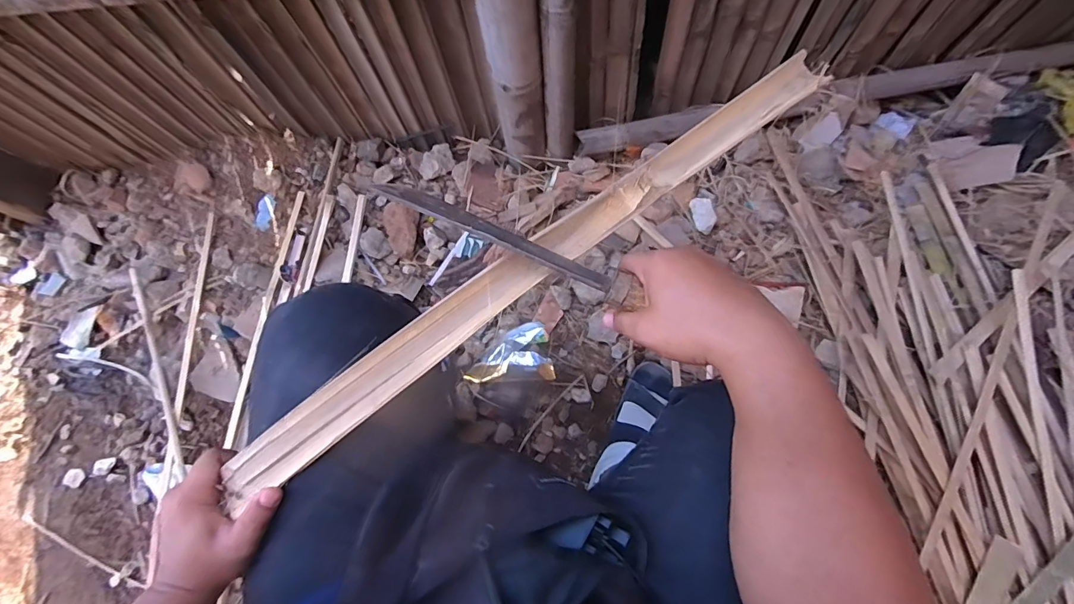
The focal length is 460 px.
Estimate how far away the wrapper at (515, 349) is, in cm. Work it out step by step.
Edges: (463, 375), (554, 370)
Real span ≈ 15.2 cm
Apparent span = √((554 - 463)² + (375 - 370)²) = 91 px
Depth = focal length · real span / apparent span = 460 · 15.2 / 91 = 76.8 cm
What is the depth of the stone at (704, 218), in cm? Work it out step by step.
Edges: (697, 197), (708, 234)
Real span ≈ 6.7 cm
Apparent span = √((708 - 697)² + (234 - 197)²) = 39 px
Depth = focal length · real span / apparent span = 460 · 6.7 / 39 = 79.0 cm
